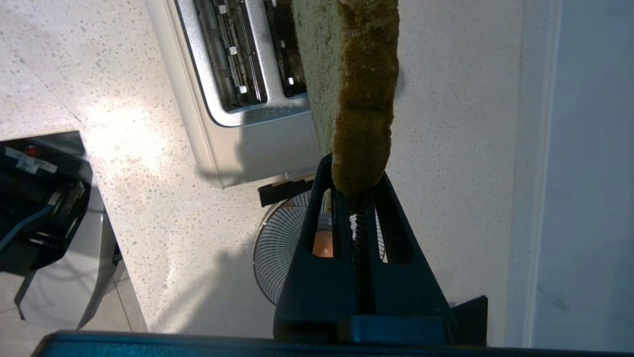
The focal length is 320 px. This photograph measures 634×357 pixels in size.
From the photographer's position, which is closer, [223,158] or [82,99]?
[223,158]

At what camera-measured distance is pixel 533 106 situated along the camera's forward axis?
48.2cm

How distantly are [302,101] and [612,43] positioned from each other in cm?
42.8

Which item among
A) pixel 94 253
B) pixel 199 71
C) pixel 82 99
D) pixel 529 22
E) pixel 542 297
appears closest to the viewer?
pixel 199 71

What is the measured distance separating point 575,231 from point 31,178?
1184 millimetres

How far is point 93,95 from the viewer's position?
1.035 ft

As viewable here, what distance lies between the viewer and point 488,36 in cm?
44.2

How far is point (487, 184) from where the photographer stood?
0.515m

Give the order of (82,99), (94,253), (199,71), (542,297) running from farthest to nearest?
(94,253) → (542,297) → (82,99) → (199,71)

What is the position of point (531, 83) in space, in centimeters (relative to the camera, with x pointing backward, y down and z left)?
(-47.4, -14.3, -31.9)

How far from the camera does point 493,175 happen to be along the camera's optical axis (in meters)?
0.515

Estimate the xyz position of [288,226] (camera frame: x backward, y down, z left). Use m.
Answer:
(-0.407, 0.060, 0.039)

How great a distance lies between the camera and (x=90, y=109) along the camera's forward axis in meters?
0.318

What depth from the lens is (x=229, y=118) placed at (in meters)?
0.207

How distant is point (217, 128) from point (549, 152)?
19.84 inches

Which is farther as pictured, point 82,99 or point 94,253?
point 94,253

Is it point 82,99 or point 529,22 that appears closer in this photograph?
point 82,99

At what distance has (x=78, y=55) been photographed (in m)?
0.303

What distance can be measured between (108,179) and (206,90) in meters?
0.217

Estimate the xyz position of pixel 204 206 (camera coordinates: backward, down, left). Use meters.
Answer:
(-0.378, 0.032, 0.135)

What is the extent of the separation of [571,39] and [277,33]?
44.1cm

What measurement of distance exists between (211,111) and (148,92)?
0.175 metres

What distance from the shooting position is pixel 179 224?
374mm
